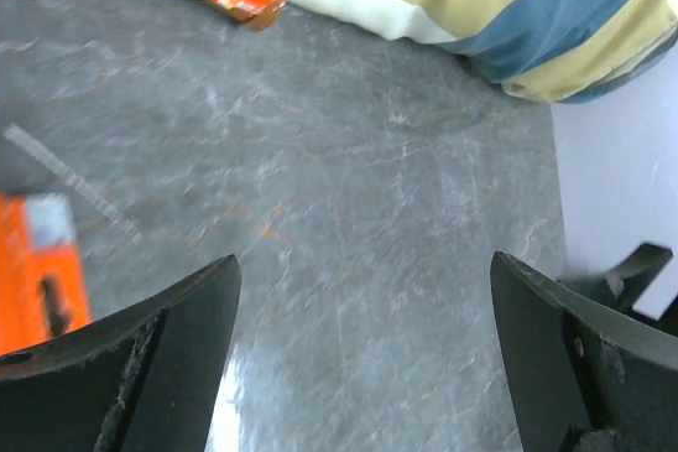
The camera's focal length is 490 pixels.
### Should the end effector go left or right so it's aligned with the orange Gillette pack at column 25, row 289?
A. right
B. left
B

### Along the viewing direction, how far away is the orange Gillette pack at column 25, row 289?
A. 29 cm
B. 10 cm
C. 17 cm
C

